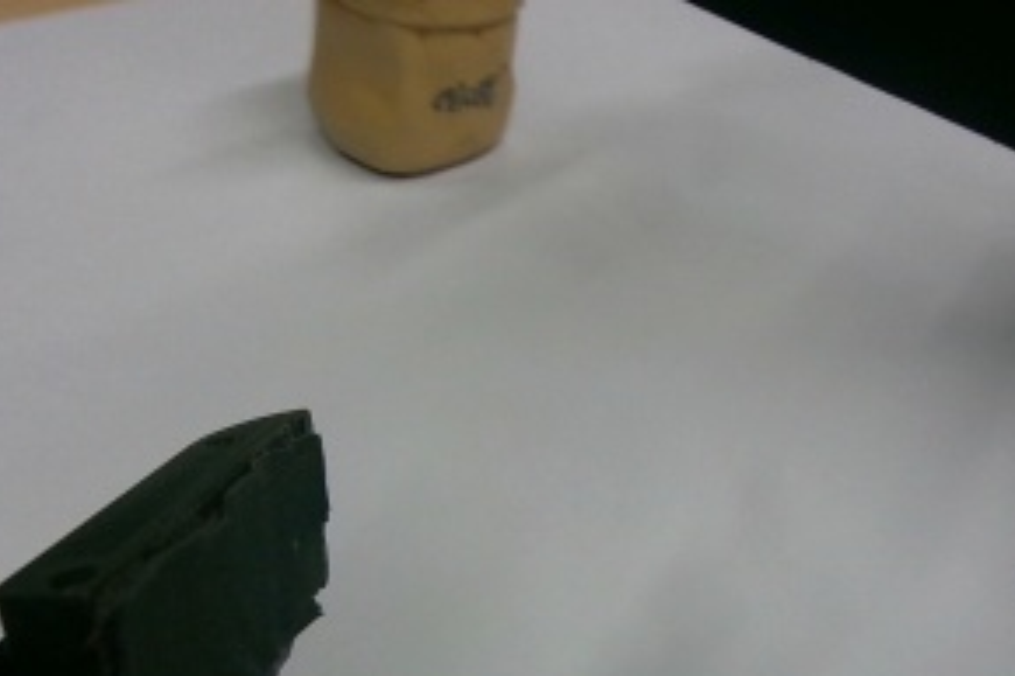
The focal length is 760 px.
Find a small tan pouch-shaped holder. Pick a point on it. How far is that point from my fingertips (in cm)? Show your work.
Where the fingertips would meet: pixel (670, 471), depth ≈ 11.4 cm
Small tan pouch-shaped holder: pixel (411, 57), depth ≈ 27.6 cm
Ahead = object depth - fingertip depth = 27.6 - 11.4 = 16.2 cm
Right of the fingertips ≈ -8.0 cm
Down from the fingertips ≈ -14.0 cm
Total distance = sqrt(ahead^2 + right^2 + down^2) = sqrt(16.2^2 + (-8.0)^2 + (-14.0)^2) = 22.9 cm
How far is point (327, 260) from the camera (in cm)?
27.0
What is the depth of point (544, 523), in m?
0.214
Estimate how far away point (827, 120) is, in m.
0.432
